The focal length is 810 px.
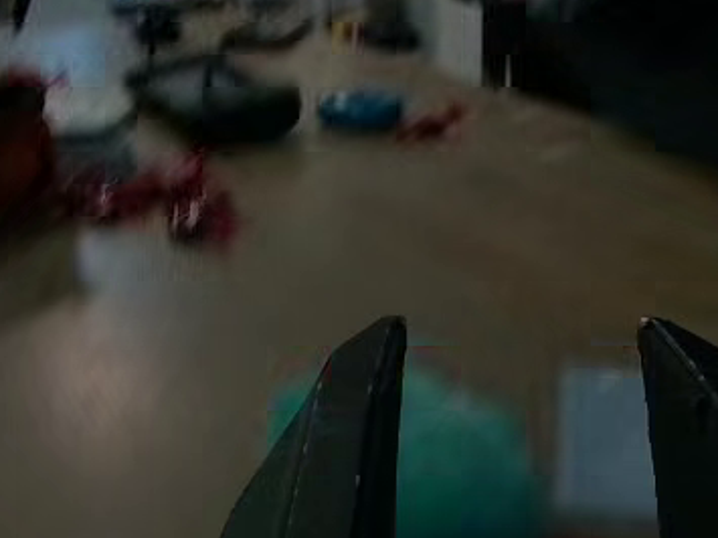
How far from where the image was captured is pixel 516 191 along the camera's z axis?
53.1 cm

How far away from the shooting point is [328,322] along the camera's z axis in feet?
1.283

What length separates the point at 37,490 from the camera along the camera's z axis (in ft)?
0.994

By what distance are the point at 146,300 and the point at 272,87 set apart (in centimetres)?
27.6

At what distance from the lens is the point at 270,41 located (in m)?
0.965

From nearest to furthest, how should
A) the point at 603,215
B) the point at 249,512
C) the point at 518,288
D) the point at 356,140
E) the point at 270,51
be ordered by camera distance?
the point at 249,512
the point at 518,288
the point at 603,215
the point at 356,140
the point at 270,51

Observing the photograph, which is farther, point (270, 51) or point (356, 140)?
point (270, 51)

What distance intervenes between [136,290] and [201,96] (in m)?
0.263

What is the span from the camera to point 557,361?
1.142 feet

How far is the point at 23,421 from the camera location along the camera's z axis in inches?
13.43

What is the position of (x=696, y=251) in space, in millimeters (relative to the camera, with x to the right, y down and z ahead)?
(191, -10, 436)

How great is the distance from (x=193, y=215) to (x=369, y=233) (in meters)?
0.106

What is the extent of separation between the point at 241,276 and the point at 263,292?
0.079 feet

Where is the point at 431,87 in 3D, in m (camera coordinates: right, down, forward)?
(0.072, -0.177, 0.780)

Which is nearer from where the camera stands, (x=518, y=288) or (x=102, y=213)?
(x=518, y=288)

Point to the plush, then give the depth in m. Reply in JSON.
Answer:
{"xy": [462, 472], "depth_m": 0.228}

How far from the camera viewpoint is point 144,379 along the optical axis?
36.2 centimetres

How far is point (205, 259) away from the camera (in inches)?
18.18
